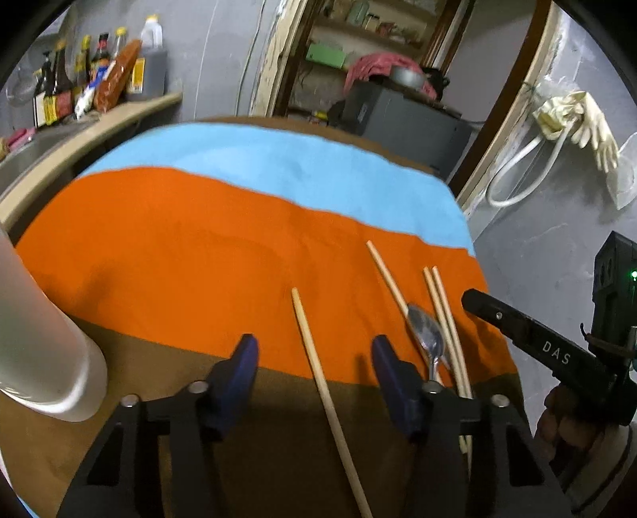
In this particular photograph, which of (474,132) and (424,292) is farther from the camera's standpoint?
(474,132)

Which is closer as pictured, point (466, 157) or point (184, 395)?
point (184, 395)

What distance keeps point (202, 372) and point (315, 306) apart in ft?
0.268

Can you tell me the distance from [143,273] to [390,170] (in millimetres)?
316

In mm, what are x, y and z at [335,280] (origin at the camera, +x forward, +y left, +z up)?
(177, -15, -2)

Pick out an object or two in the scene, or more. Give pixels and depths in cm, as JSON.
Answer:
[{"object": "chopstick", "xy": [318, 375], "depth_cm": 12.8}]

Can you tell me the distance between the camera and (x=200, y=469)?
0.137 ft

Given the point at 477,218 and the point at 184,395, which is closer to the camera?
the point at 184,395

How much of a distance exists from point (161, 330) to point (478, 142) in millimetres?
965

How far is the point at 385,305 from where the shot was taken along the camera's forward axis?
0.582 ft

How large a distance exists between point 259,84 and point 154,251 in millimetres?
568

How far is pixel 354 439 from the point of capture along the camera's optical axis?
0.363 ft

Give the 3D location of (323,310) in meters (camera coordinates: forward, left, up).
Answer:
(0.159, -0.006, -0.021)

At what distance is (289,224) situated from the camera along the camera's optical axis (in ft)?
0.650

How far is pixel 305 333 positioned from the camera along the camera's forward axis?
141 mm

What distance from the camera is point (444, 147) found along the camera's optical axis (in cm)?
89.2

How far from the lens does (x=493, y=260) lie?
689mm

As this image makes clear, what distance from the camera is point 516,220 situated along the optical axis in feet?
1.929
